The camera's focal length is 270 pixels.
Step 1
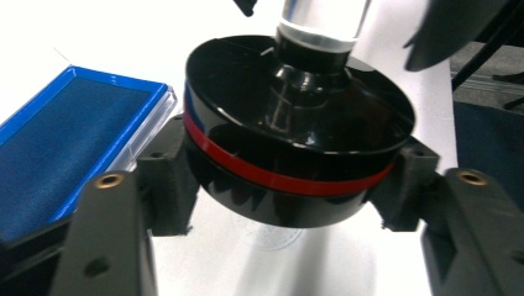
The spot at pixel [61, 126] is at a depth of 16.5 centimeters.
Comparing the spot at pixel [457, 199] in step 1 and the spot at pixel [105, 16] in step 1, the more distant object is the spot at pixel [105, 16] in step 1.
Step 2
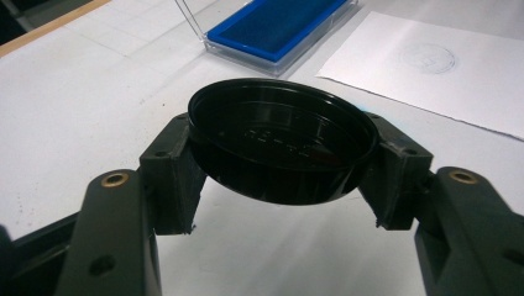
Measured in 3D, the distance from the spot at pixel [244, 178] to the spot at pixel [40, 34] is 48.0 centimeters.
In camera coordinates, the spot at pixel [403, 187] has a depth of 7.5 centimeters.
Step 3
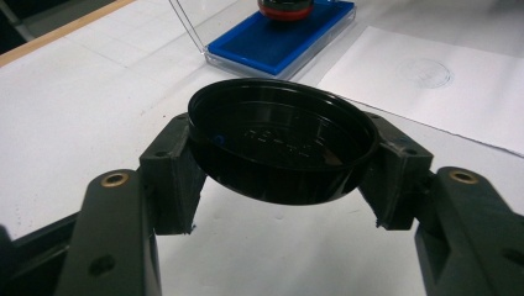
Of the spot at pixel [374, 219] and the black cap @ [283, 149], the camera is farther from the spot at pixel [374, 219].
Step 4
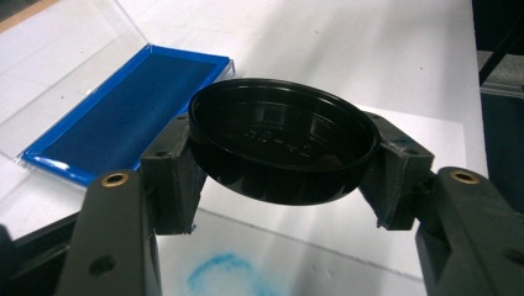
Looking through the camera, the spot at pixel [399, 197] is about 7.7 centimeters away.
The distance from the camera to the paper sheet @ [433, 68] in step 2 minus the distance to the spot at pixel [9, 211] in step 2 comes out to 2.8 centimeters.
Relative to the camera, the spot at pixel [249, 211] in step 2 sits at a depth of 15.0 centimeters.
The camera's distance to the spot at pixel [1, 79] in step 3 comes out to 29.6 centimeters.
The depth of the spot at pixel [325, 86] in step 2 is 20.5 centimeters.
